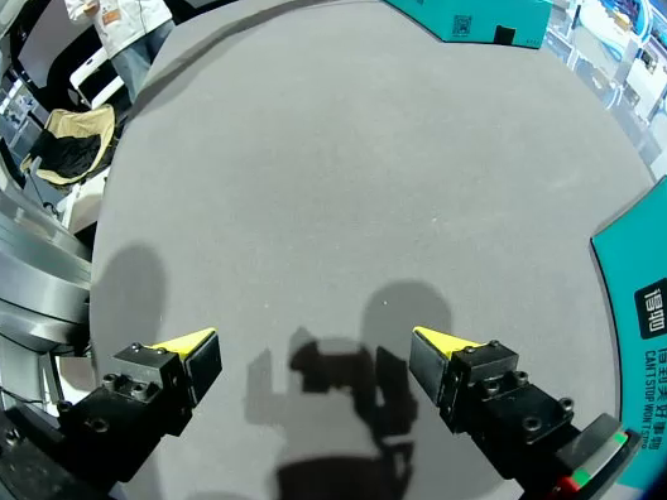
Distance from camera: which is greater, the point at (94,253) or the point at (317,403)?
the point at (94,253)
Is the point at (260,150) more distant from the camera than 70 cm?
nope
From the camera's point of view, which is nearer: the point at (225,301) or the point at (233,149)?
the point at (225,301)
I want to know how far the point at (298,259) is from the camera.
23.4 cm
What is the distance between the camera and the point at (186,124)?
32.3 cm
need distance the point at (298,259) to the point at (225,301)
7.8 cm
